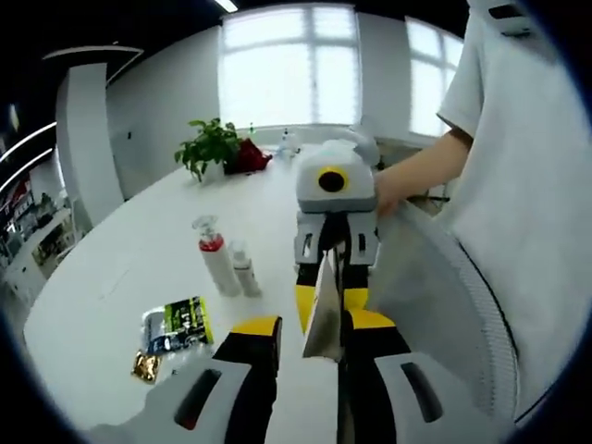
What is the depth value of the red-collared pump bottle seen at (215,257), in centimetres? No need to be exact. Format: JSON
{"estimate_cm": 30}
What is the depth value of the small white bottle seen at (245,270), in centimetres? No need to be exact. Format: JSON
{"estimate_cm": 32}
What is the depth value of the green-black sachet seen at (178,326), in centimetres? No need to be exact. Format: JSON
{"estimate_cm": 28}
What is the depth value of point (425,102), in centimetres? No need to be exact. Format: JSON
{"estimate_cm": 183}
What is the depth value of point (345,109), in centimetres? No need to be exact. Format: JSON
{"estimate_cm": 211}
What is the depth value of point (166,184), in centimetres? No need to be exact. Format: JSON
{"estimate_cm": 104}
